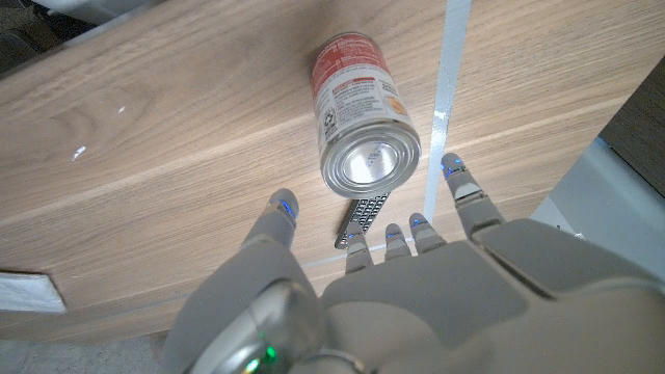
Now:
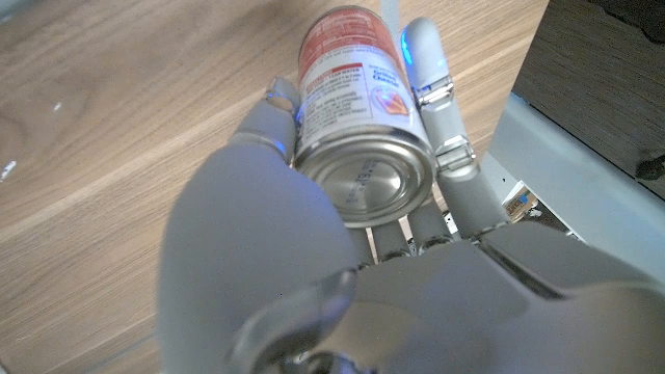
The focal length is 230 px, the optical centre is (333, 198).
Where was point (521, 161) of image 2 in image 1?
[584, 211]
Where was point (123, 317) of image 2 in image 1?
[153, 279]
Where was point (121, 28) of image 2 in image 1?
[181, 51]
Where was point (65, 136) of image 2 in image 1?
[125, 133]
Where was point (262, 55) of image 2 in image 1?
[307, 86]
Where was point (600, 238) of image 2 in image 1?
out of view
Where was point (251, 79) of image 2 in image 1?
[294, 106]
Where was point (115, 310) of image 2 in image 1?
[148, 272]
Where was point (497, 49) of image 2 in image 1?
[576, 106]
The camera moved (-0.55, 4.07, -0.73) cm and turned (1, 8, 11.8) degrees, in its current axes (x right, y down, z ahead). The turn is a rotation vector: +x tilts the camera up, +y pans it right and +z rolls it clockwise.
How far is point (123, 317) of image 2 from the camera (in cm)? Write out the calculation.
Match in image 1: (153, 279)
Lens distortion: small, but non-square pixels can throw off triangulation
Estimated depth ≈ 44.2 cm
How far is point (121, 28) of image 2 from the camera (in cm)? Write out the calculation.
Match in image 1: (181, 51)
Lens distortion: small, but non-square pixels can throw off triangulation
Estimated depth ≈ 16.6 cm
